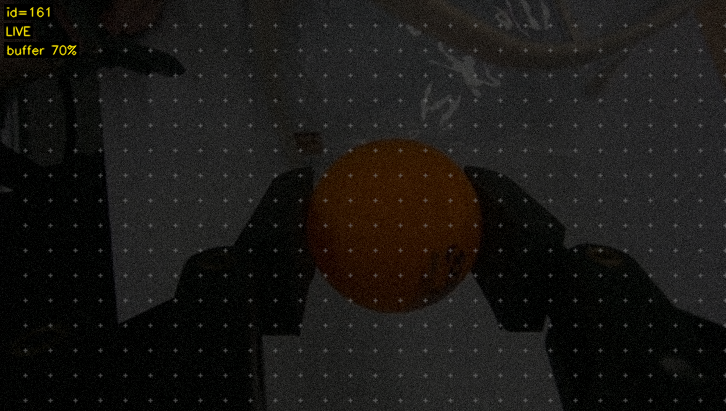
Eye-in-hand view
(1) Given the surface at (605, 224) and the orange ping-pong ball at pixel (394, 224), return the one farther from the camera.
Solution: The surface at (605, 224) is more distant.
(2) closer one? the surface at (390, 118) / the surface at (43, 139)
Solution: The nearer one is the surface at (390, 118).
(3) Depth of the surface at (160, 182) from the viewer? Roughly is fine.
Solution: It's roughly 0.31 m from the lens.
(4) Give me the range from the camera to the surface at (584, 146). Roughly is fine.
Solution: Maybe 0.28 m.
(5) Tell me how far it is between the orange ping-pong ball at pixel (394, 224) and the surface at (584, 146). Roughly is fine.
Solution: Around 0.26 m.
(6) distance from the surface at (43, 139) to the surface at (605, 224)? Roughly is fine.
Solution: It comes to 1.43 m.
